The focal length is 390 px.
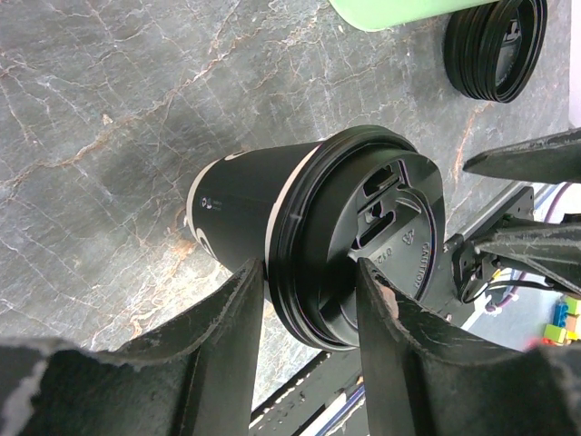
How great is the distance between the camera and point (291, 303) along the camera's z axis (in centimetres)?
13.3

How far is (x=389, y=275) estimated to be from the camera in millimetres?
159

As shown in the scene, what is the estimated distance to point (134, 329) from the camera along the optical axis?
0.711 feet

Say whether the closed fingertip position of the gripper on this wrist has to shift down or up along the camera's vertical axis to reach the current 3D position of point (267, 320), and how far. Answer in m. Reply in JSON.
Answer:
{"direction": "down", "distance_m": 0.052}

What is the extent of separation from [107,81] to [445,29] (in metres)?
0.296

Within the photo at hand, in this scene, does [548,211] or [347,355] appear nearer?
[347,355]

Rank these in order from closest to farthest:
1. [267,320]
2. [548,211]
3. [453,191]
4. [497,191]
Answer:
1. [267,320]
2. [453,191]
3. [497,191]
4. [548,211]

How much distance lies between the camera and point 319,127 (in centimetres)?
27.4

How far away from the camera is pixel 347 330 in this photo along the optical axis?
0.478 ft

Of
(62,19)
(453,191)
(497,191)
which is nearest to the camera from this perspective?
(62,19)

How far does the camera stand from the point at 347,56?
279 mm

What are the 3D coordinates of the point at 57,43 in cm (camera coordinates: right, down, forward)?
(-10.1, -7.6, 17.5)

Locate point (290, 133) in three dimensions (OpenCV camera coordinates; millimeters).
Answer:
(1, -55, 260)

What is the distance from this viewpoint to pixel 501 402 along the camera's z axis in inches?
1.51

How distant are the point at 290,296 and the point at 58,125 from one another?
13.2 centimetres

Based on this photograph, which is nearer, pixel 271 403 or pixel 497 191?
pixel 271 403

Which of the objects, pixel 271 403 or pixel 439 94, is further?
pixel 439 94

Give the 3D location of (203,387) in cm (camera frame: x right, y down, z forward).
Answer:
(-1.4, 2.8, 6.4)

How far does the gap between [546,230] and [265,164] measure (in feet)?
0.373

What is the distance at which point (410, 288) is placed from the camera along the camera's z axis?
0.169 m

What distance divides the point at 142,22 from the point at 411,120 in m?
0.229

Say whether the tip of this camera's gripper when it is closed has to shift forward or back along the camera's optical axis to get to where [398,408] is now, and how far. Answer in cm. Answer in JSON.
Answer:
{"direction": "back", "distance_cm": 8.0}

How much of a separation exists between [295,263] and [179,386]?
8.0 centimetres

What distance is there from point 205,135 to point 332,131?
9.9 centimetres

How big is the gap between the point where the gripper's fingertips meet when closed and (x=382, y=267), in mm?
31

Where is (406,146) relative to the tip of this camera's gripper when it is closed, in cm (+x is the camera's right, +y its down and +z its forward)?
(3.9, -4.7, 0.3)

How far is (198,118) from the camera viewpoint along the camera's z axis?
0.219m
